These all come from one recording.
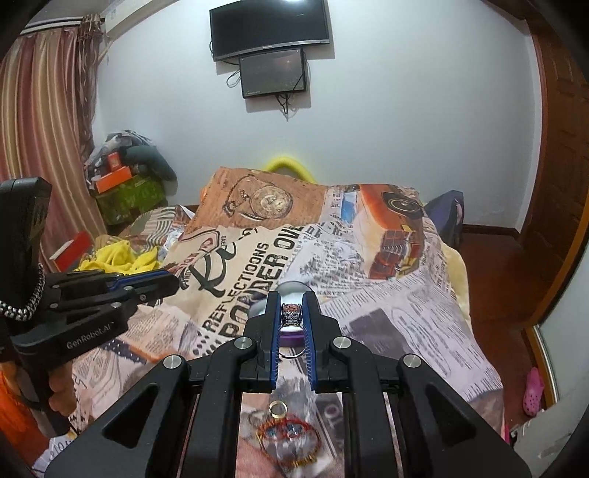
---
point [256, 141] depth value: 139.8 cm
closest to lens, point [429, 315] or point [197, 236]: point [429, 315]
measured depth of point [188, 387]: 6.3 cm
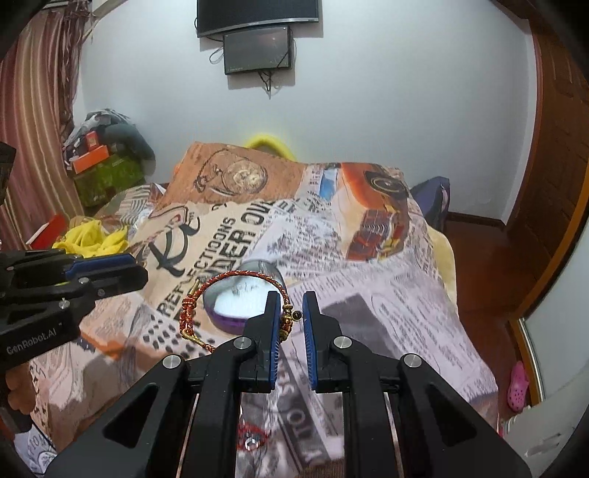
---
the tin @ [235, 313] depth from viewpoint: 24.4 cm
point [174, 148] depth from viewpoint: 142.5 cm
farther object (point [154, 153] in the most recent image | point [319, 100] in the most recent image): point [154, 153] in the most recent image
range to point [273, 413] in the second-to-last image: 19.2 cm
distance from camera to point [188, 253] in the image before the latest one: 58.9 cm
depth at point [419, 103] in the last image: 103.6 cm
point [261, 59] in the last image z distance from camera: 96.9 cm
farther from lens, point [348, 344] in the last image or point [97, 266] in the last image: point [97, 266] in the last image
